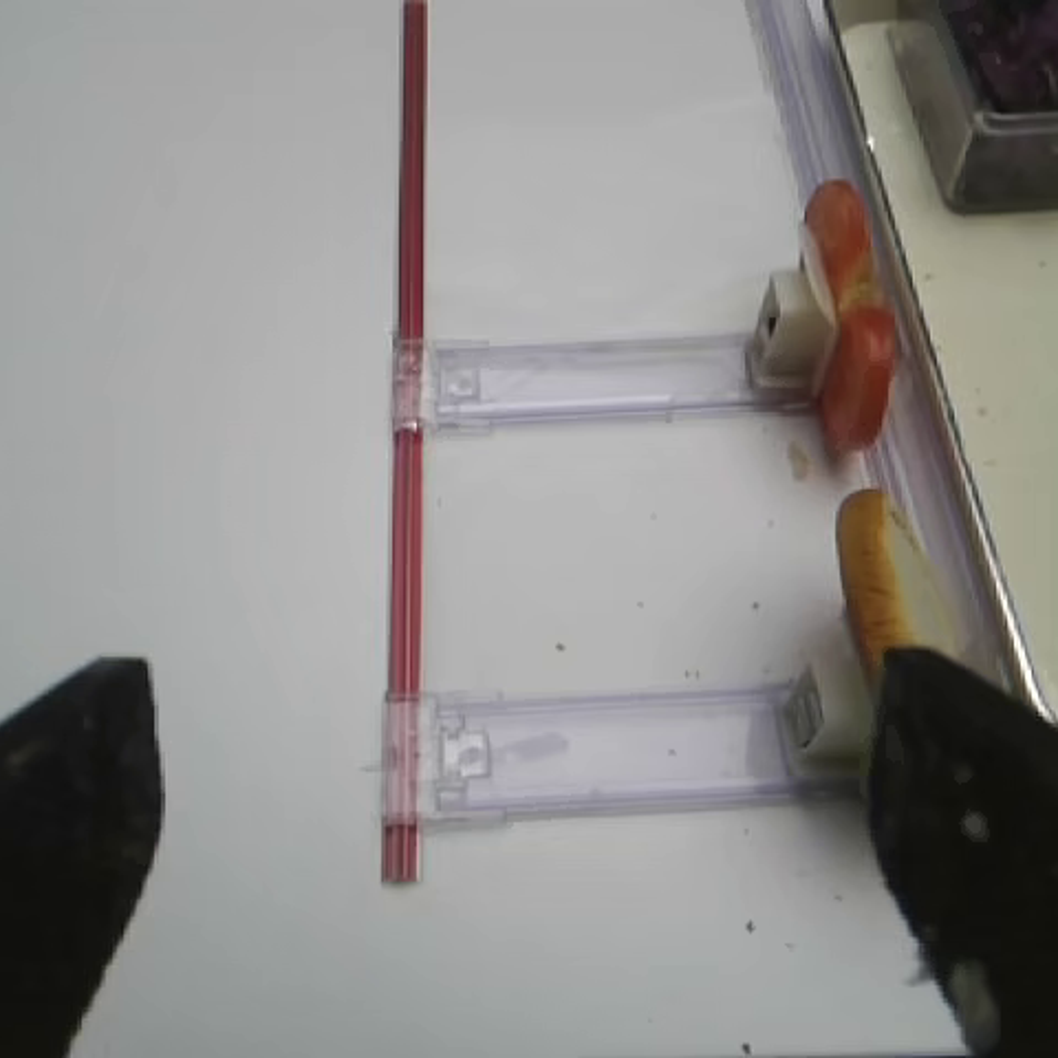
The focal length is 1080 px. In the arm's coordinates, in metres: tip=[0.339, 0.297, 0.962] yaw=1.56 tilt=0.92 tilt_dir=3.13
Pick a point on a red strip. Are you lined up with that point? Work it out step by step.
Red strip: at (406, 552)
Going straight down, the gripper lands at: (509, 973)
Offset right in the picture ≈ -0.034 m
Offset up in the picture ≈ 0.131 m
Picture right, in the arm's axes = (cos(yaw), sin(yaw)) = (cos(1.56), sin(1.56)) = (0.011, 1.000)
Picture up, in the arm's axes = (-sin(yaw), cos(yaw)) = (-1.000, 0.011)
Move = offset right * picture right + offset up * picture up = -0.034 * (0.011, 1.000) + 0.131 * (-1.000, 0.011) = (-0.131, -0.033) m
Goal = tip + move = (0.339, 0.297) + (-0.131, -0.033) = (0.208, 0.264) m
Distance to move = sqrt((-0.131)^2 + (-0.033)^2) = 0.135 m
Lined up (within 0.02 m)? 0.135 >= 0.02, so no
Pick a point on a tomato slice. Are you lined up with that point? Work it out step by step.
Tomato slice: at (856, 384)
Going straight down, the gripper lands at: (509, 973)
Offset right in the picture ≈ 0.108 m
Offset up in the picture ≈ 0.160 m
Picture right, in the arm's axes = (cos(yaw), sin(yaw)) = (cos(1.56), sin(1.56)) = (0.011, 1.000)
Picture up, in the arm's axes = (-sin(yaw), cos(yaw)) = (-1.000, 0.011)
Move = offset right * picture right + offset up * picture up = 0.108 * (0.011, 1.000) + 0.160 * (-1.000, 0.011) = (-0.159, 0.110) m
Goal = tip + move = (0.339, 0.297) + (-0.159, 0.110) = (0.180, 0.407) m
Distance to move = sqrt((-0.159)^2 + 0.110^2) = 0.193 m
Lined up (within 0.02 m)? 0.193 >= 0.02, so no
